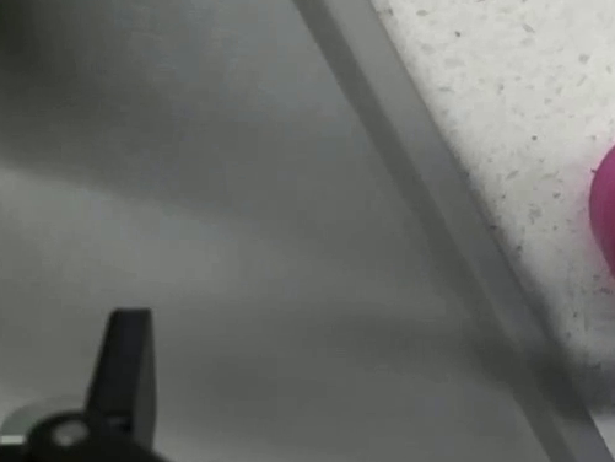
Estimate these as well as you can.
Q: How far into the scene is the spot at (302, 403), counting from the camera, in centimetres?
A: About 33.3 cm from the camera.
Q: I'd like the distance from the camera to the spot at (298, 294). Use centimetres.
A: Its depth is about 31.7 cm.
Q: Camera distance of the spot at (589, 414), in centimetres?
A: The camera is 33.9 cm from the spot at (589, 414).
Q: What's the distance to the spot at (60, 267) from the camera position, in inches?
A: Close to 12.3 in.
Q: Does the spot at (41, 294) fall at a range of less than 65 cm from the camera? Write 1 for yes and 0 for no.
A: 1
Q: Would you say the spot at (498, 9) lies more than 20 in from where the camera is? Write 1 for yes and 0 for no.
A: 0
